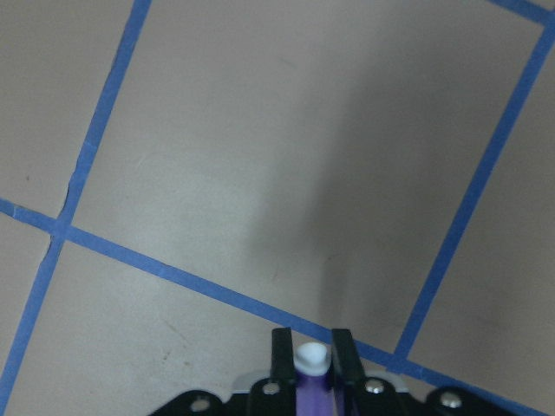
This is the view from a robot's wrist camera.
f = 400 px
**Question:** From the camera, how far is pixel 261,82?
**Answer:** 0.255 m

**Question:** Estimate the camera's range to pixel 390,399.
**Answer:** 0.108 m

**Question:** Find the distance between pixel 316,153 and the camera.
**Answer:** 0.259 m

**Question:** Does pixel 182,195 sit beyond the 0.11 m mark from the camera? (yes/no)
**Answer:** Yes

